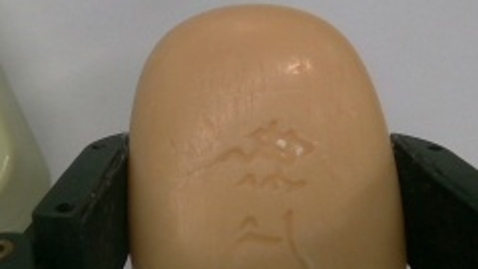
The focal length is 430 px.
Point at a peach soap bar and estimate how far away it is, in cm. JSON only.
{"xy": [269, 248], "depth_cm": 7.5}
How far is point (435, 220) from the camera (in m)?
0.079
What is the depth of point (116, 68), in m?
0.196
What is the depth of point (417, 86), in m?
0.195
